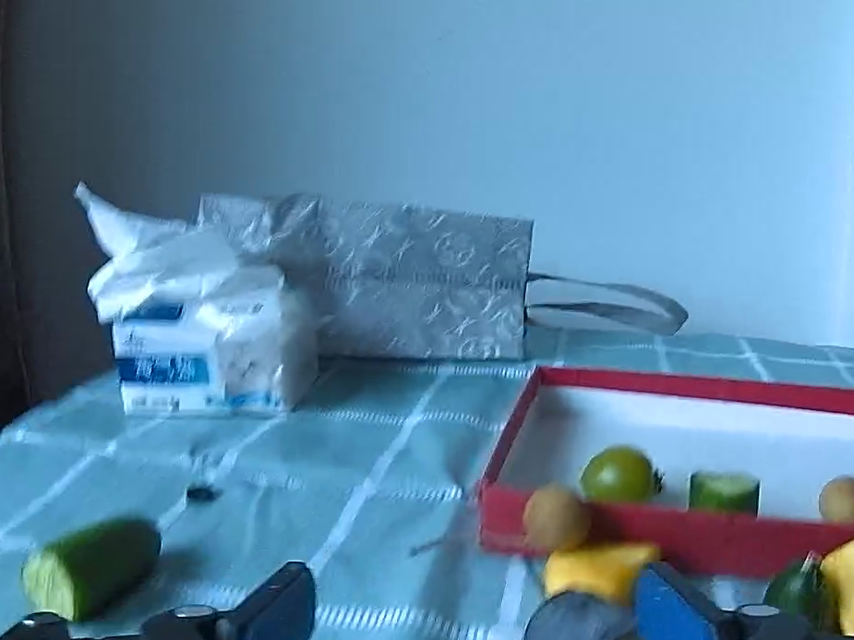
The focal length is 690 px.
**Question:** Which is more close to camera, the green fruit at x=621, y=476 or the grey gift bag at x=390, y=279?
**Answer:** The green fruit is nearer.

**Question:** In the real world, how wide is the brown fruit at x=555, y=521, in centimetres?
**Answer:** Just about 2.7 centimetres.

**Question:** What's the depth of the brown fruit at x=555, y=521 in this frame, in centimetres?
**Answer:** 26.2 centimetres from the camera.

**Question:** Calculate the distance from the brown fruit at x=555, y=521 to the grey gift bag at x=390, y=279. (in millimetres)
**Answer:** 344 millimetres or so.

